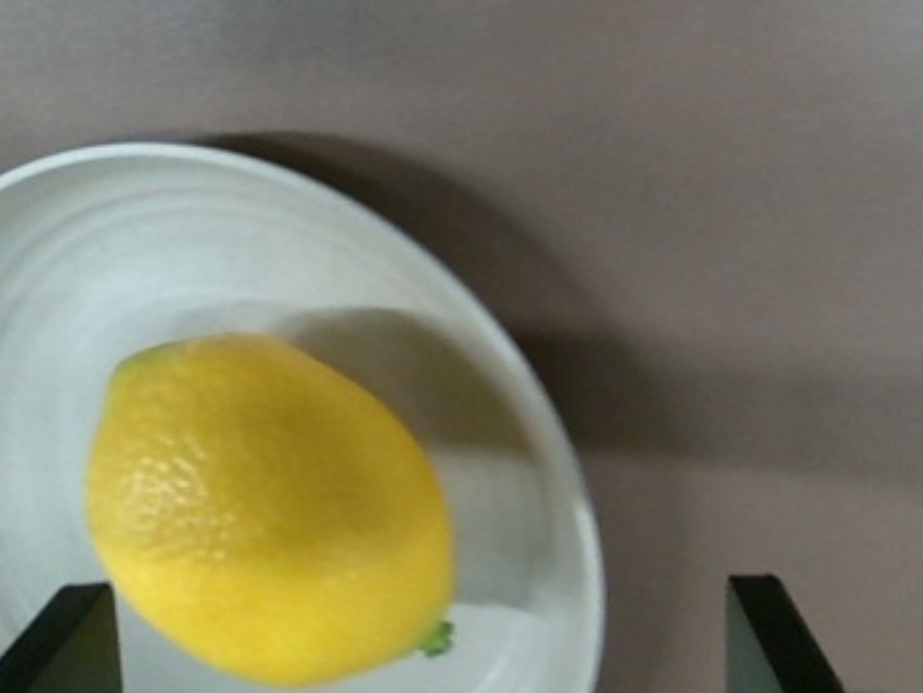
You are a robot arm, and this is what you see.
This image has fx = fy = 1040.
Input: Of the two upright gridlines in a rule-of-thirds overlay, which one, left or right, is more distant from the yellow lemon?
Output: right
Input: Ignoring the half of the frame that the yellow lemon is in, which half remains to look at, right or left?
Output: right
